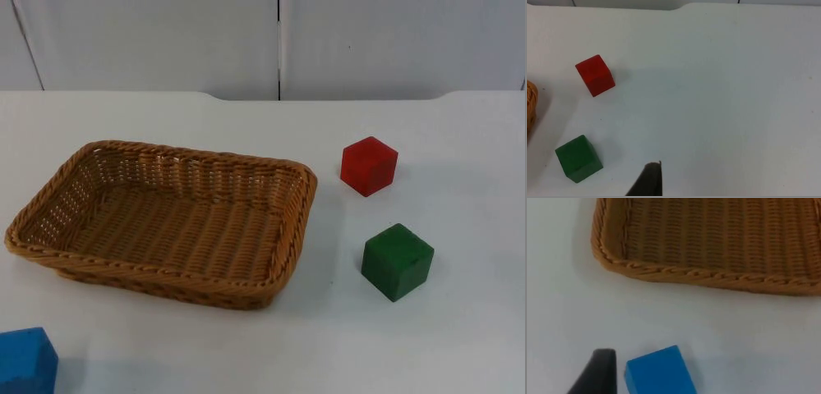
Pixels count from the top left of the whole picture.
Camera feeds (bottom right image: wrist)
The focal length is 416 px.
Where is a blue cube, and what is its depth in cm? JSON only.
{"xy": [659, 381], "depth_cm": 36.4}
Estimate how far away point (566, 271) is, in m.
0.463
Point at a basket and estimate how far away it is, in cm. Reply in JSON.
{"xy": [605, 220], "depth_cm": 42.2}
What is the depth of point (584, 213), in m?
0.502
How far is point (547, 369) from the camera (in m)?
0.411
